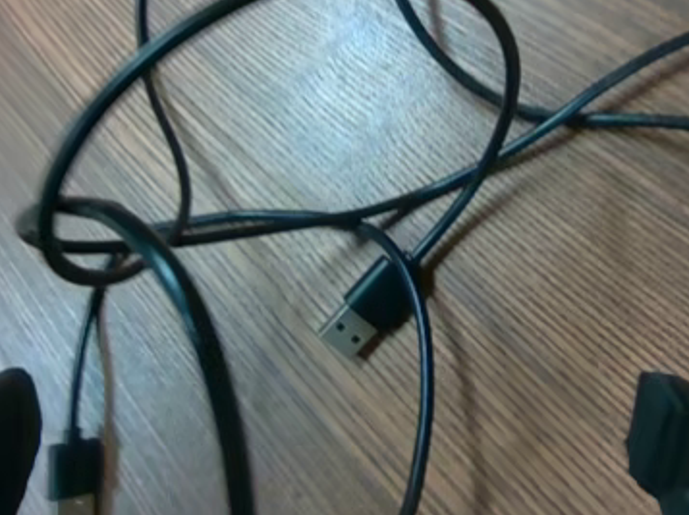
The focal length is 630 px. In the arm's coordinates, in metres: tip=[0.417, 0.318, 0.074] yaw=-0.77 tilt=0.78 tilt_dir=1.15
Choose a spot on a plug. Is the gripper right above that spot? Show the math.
Plug: at (375, 309)
Going straight down, the gripper lands at: (443, 387)
Offset right in the picture ≈ -0.017 m
Offset up in the picture ≈ 0.021 m
Picture right, in the arm's axes = (cos(yaw), sin(yaw)) = (cos(-0.77), sin(-0.77)) = (0.718, -0.696)
Picture up, in the arm's axes = (-sin(yaw), cos(yaw)) = (0.696, 0.718)
Move = offset right × picture right + offset up × picture up = -0.017 × (0.718, -0.696) + 0.021 × (0.696, 0.718) = (0.002, 0.027) m
New position = tip + move = (0.417, 0.318) + (0.002, 0.027) = (0.419, 0.345) m
Distance to move = √(0.002² + 0.027²) = 0.027 m
Lined up (within 0.02 m)? 0.027 ≥ 0.02, so no
